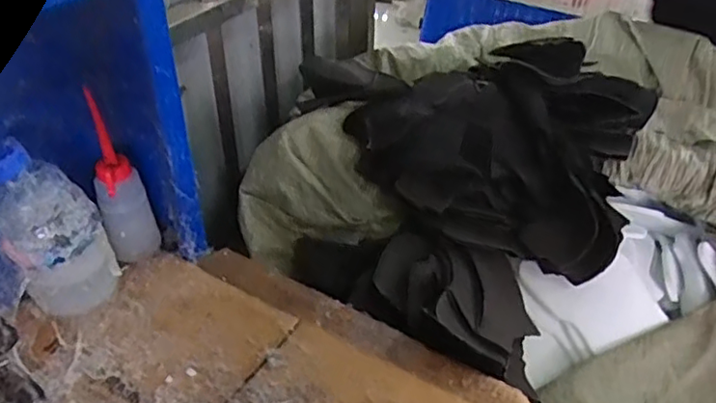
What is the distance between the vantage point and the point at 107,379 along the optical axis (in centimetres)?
53.7

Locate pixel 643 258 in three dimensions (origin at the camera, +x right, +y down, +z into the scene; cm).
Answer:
(37.3, 7.5, 81.5)

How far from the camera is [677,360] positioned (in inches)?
28.91

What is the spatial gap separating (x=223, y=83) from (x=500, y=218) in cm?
39.1

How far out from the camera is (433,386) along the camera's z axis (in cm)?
53.8

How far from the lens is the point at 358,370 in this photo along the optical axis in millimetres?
548

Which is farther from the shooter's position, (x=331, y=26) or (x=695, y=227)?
(x=331, y=26)

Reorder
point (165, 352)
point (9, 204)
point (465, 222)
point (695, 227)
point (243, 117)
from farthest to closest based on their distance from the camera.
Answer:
point (243, 117) > point (695, 227) > point (465, 222) > point (165, 352) > point (9, 204)

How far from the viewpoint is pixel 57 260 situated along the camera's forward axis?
0.537 metres

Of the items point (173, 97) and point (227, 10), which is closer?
point (173, 97)

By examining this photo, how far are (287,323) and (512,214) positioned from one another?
11.44 inches

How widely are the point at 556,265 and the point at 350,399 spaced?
32.0cm

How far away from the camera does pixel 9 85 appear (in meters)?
0.535

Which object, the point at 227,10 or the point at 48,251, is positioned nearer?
the point at 48,251

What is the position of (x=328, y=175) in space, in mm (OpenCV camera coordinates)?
(-35, -30, 735)

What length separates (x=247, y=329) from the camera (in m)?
0.584

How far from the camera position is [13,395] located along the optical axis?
0.238 meters

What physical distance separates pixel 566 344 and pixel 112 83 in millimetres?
590

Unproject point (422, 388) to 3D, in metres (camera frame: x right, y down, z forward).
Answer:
(0.055, 0.160, 0.535)

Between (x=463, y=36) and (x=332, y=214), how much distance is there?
1.454 ft

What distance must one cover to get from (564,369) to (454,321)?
0.736 ft

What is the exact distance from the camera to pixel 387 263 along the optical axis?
64.0 centimetres

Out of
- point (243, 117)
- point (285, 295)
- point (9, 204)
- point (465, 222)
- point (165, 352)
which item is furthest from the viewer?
point (243, 117)
